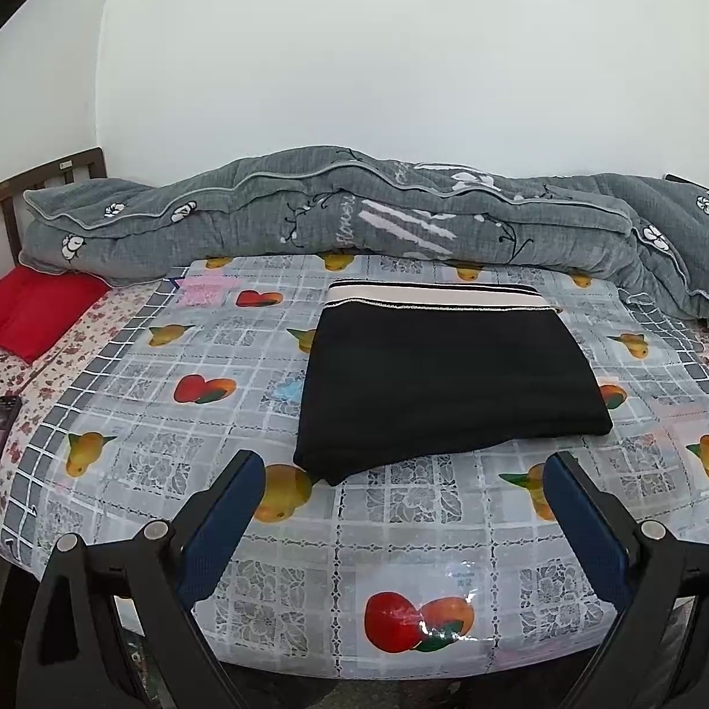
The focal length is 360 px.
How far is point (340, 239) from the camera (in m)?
0.64
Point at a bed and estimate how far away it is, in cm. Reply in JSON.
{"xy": [134, 322], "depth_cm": 49.1}
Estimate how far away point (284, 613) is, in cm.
20.3
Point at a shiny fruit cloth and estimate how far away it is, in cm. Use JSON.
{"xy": [427, 539], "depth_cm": 25.9}
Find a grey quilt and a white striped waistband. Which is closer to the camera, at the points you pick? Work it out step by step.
Grey quilt: at (305, 211), depth: about 64.9 cm
White striped waistband: at (438, 298), depth: about 48.4 cm
Comparison: 48.4 < 64.9
Closer to the camera: white striped waistband
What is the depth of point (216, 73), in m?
0.65
